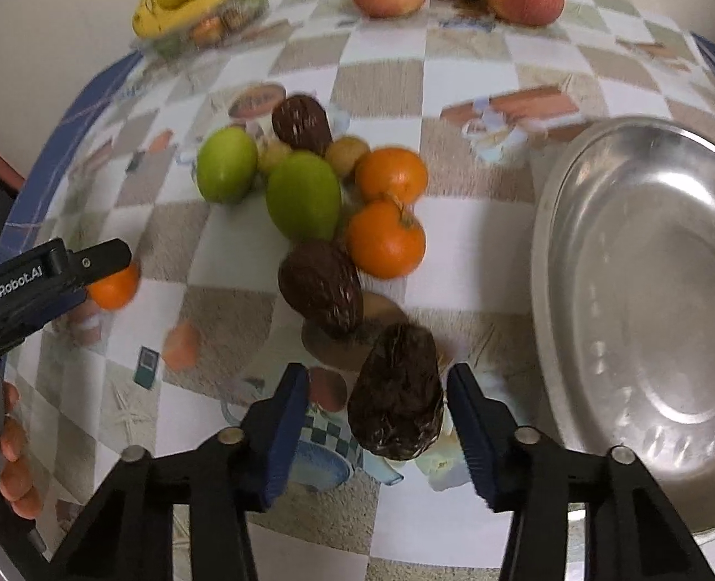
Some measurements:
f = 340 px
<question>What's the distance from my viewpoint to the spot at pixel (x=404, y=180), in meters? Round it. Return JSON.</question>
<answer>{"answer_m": 0.15}</answer>
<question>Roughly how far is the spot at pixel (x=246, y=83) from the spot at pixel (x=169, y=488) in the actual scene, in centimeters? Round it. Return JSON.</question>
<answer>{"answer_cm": 30}</answer>
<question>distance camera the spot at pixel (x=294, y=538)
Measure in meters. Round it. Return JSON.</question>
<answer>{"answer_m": 0.13}</answer>
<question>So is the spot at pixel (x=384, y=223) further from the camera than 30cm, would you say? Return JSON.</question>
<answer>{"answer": false}</answer>
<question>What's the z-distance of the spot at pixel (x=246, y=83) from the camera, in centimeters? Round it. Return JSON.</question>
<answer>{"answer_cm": 25}</answer>
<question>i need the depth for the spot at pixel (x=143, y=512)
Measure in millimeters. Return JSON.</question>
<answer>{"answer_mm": 49}</answer>
